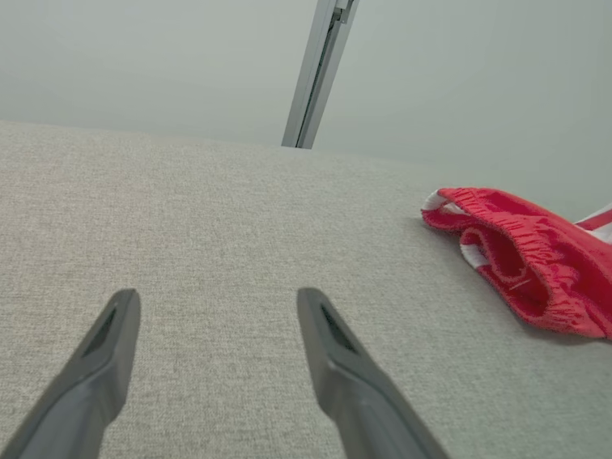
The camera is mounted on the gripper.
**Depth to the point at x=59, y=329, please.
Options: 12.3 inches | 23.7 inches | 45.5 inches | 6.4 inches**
6.4 inches

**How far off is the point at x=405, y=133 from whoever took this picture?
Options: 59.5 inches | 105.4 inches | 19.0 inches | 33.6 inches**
33.6 inches

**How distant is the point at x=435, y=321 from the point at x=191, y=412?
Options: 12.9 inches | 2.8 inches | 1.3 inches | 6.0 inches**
6.0 inches

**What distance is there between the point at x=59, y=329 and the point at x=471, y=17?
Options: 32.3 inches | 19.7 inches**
32.3 inches

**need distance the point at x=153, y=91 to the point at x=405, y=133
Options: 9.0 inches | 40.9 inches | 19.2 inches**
19.2 inches

